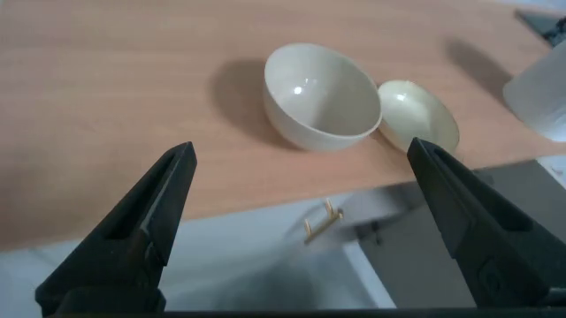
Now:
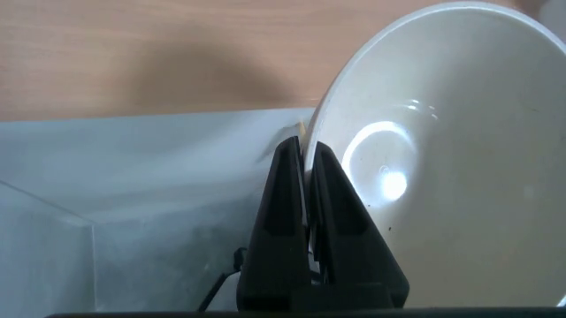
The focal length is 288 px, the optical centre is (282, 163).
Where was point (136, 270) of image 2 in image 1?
out of view
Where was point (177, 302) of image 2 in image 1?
out of view
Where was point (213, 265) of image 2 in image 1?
out of view
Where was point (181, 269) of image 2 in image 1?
out of view
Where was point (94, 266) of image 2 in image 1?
out of view
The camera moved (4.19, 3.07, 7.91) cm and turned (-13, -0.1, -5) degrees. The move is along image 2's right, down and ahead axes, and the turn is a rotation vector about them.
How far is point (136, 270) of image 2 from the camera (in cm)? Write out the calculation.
Same point in image 1: out of view, so can't triangulate
Estimated depth ≈ 84.0 cm
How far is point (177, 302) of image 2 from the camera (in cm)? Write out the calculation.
Same point in image 1: out of view, so can't triangulate
Estimated depth ≈ 86.3 cm
